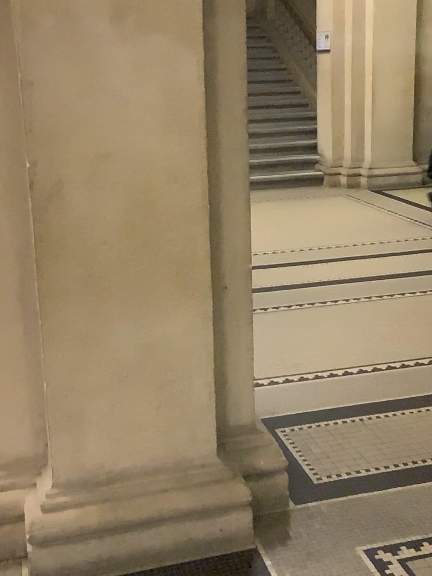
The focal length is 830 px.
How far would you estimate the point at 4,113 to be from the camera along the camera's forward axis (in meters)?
2.40

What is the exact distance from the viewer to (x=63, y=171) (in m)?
2.43

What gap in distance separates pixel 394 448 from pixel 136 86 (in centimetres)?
185

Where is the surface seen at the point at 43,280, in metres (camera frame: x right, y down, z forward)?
(-0.52, -0.02, 2.54)

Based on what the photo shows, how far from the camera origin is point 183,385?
2.72 m

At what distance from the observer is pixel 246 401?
9.70 ft

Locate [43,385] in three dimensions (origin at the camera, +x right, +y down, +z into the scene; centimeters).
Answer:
(-55, 31, 268)

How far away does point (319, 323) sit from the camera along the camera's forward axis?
4886mm

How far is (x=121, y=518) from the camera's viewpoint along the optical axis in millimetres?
2674

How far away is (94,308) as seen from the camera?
8.40 ft

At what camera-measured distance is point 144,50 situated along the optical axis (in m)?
2.41

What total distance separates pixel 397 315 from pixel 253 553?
252 cm

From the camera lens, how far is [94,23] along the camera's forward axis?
7.67ft

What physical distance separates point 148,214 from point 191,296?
0.31 metres

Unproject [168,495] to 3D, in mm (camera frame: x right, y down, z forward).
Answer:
(-152, 660, 2717)
